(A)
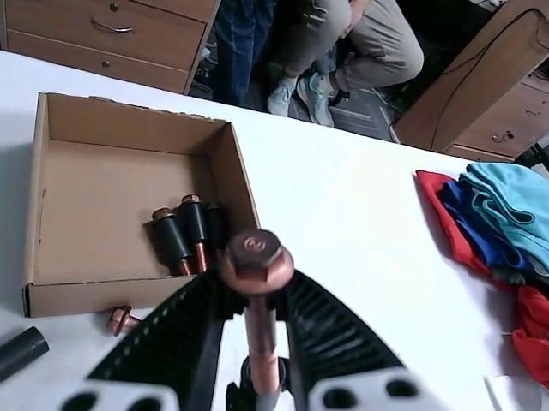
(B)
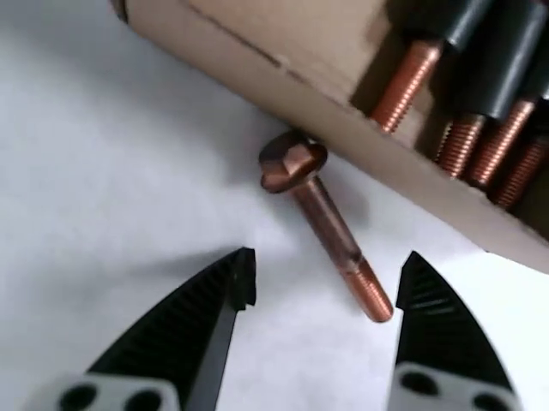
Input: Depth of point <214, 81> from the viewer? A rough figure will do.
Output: 120 millimetres
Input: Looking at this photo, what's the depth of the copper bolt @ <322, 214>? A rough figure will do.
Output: 127 millimetres
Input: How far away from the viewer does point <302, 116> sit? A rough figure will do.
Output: 111 millimetres
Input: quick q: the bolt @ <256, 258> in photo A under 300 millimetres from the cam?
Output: yes
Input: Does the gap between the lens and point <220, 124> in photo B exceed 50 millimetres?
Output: yes
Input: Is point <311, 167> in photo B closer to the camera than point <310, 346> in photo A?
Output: no
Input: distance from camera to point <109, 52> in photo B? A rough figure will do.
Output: 110 millimetres
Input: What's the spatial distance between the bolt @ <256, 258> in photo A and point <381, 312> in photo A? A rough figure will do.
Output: 295 millimetres
